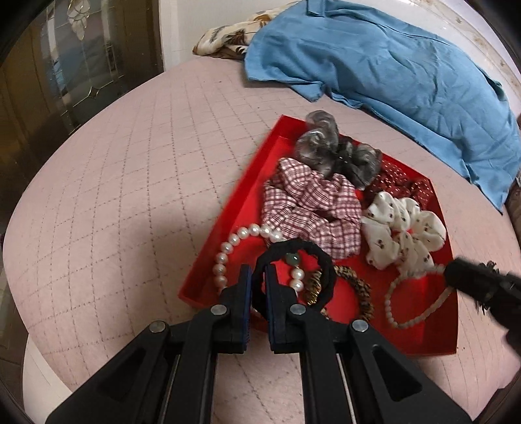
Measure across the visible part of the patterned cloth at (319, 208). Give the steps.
True size ≈ 8.8 cm
Edges: (263, 184), (360, 226)
Apparent size = √((360 - 263)² + (226 - 184)²) = 106 px
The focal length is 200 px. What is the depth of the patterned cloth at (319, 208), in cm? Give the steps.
Depth = focal length × true size / apparent size = 200 × 8.8 / 106 = 16.6 cm
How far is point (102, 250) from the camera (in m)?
0.14
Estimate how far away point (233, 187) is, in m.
0.20
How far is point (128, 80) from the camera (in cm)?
59.2
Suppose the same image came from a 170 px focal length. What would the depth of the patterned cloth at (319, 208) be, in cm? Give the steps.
Depth = focal length × true size / apparent size = 170 × 8.8 / 106 = 14.1 cm
